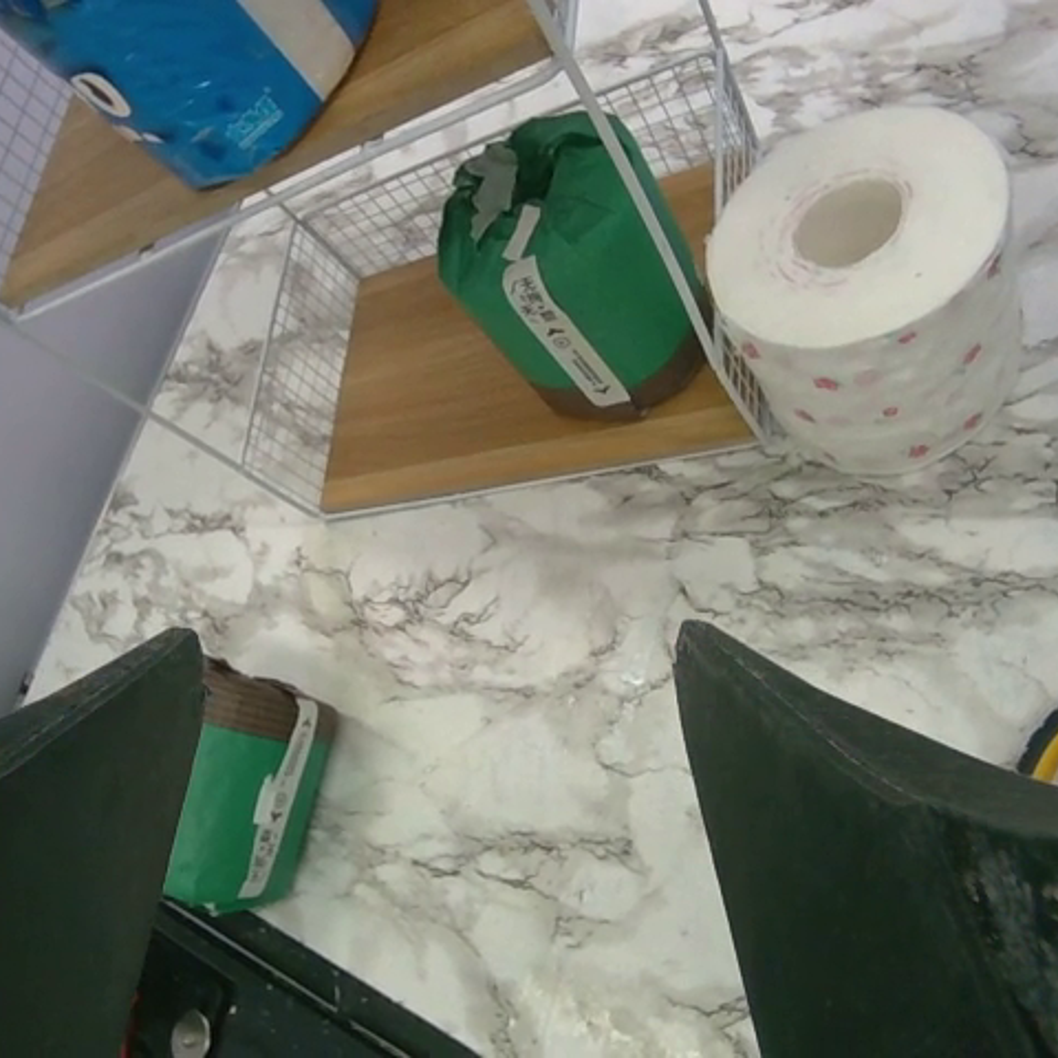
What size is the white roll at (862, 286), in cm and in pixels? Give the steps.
Physical size ≈ 15.2 cm
Opposite edges: (850, 118), (877, 472)
Size in the image = √((877 - 850)² + (472 - 118)²) = 355 px
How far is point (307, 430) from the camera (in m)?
0.641
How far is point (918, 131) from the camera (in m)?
0.332
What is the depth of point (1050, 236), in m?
0.405
